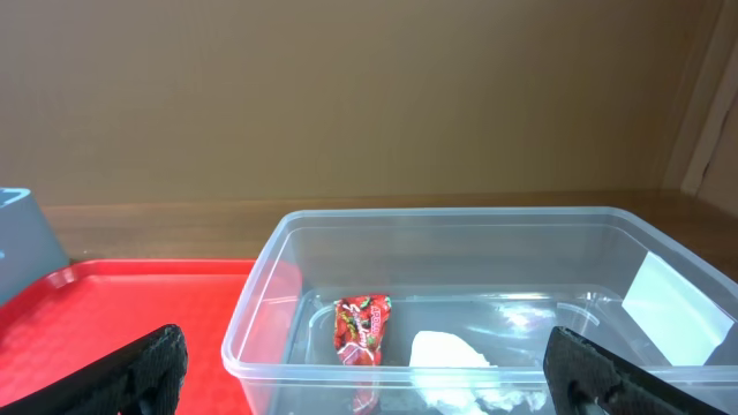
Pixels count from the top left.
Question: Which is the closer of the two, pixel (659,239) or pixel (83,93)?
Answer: Pixel (659,239) is the nearer one.

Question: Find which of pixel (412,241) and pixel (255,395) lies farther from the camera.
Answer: Pixel (412,241) is deeper.

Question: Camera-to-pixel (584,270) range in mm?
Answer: Pixel (584,270) sits about 353mm away.

